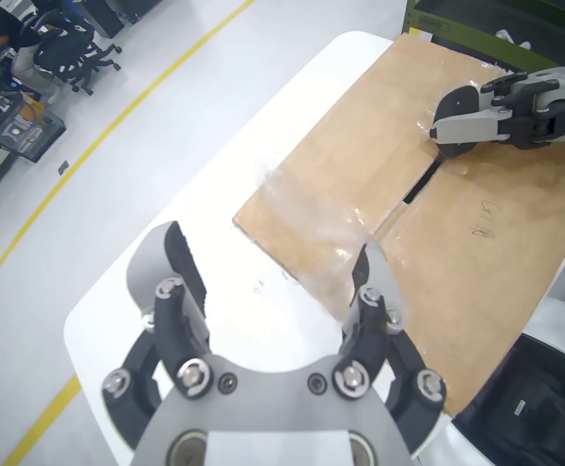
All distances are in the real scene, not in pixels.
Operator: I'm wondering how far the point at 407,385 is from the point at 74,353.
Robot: 24.5 inches
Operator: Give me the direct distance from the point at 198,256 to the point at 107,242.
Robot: 51.3 inches
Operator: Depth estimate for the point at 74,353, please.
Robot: 16.5 inches
